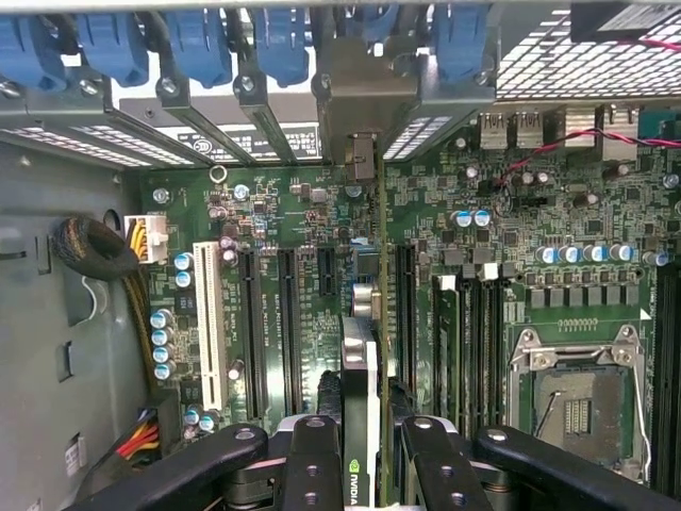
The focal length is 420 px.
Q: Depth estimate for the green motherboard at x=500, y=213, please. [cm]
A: 22.2 cm.
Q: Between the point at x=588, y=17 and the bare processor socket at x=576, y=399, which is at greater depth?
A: The bare processor socket at x=576, y=399.
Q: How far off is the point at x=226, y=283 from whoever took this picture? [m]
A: 0.221 m.
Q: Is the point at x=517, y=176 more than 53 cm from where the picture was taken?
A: Nope.
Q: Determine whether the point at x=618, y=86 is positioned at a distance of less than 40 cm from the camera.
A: Yep.
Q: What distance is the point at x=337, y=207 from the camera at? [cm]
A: 21.9 cm.
